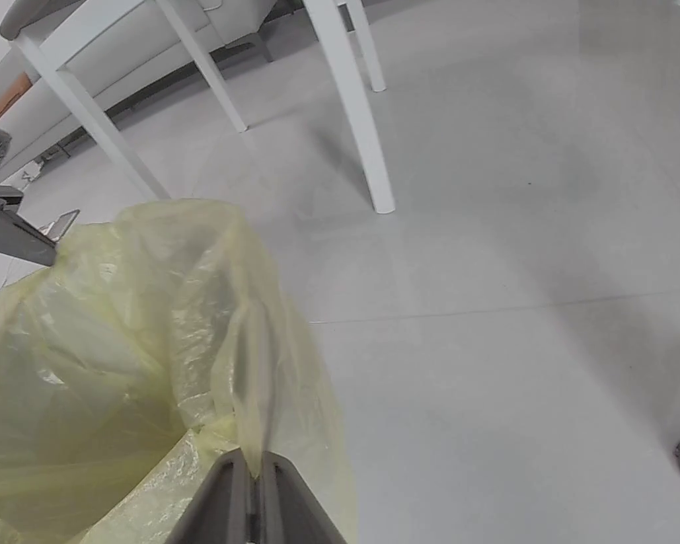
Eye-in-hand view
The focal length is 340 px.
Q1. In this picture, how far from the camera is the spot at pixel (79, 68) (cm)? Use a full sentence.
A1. Relative to the camera, the spot at pixel (79, 68) sits at a depth of 93.3 cm.

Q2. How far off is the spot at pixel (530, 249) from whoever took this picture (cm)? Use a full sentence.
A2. From where the picture was taken, the spot at pixel (530, 249) is about 37.7 cm away.

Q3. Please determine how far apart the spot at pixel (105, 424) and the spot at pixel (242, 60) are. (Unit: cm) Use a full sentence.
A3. distance from the spot at pixel (105, 424) to the spot at pixel (242, 60) is roughly 142.6 cm

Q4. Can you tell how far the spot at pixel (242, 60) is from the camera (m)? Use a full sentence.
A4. The distance from the camera to the spot at pixel (242, 60) is 1.214 m.

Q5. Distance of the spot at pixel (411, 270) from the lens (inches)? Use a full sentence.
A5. The spot at pixel (411, 270) is at a depth of 16.0 in.

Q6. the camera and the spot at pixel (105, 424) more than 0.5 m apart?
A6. no

